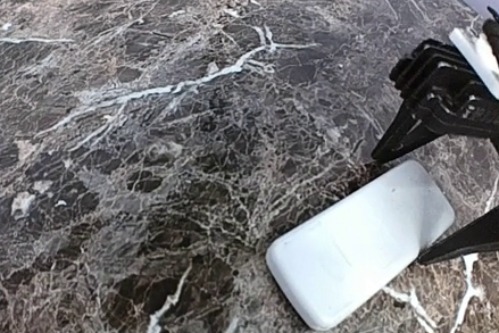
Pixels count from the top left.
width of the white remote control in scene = 5.2 cm
